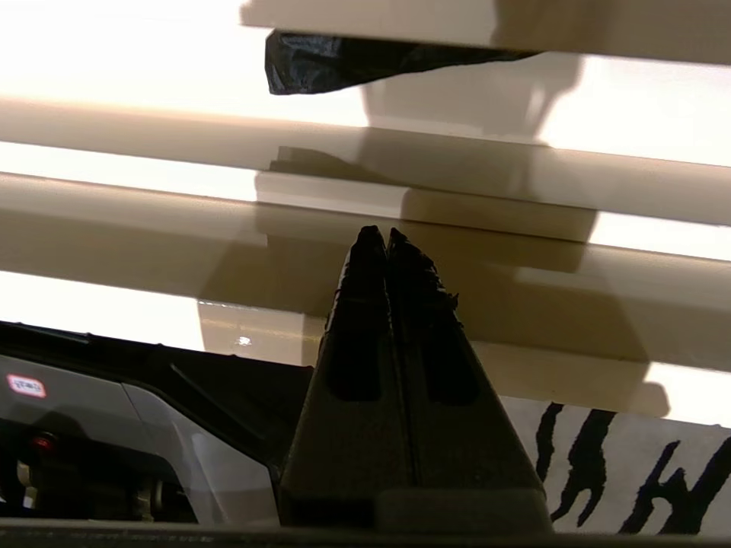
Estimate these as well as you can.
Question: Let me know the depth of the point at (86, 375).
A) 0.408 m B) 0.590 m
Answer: A

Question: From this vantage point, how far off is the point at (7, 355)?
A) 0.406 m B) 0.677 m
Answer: A

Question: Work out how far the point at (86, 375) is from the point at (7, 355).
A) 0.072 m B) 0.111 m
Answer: A

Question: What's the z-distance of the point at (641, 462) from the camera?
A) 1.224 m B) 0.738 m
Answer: B

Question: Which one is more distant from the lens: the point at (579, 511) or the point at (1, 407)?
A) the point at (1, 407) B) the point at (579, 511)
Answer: B

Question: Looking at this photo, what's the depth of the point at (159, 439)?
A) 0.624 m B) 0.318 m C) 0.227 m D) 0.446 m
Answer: D

